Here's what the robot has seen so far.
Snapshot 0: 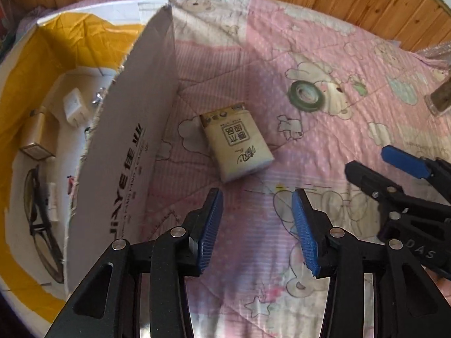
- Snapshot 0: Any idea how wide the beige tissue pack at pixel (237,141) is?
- 53 millimetres
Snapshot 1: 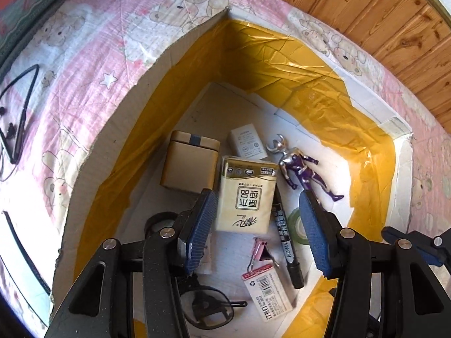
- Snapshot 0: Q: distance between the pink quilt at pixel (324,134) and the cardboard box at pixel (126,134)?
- 223 millimetres
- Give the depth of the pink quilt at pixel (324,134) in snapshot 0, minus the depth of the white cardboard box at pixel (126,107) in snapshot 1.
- 151 millimetres
